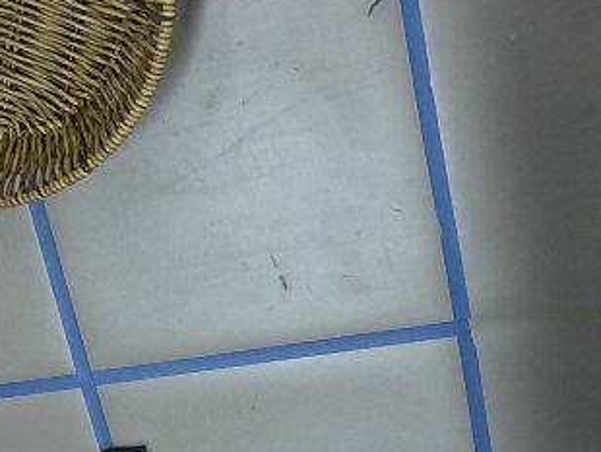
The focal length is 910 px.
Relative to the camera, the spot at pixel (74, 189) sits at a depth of 53.5 centimetres.
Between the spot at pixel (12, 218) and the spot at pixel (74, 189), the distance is 4.4 centimetres.
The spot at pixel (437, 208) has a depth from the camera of 50.9 centimetres.
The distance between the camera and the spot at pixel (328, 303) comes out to 53.8 centimetres.
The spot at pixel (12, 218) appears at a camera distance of 54.7 centimetres.
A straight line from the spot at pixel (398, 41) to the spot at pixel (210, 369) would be 23.1 centimetres long.
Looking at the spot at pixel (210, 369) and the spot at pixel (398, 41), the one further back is the spot at pixel (210, 369).
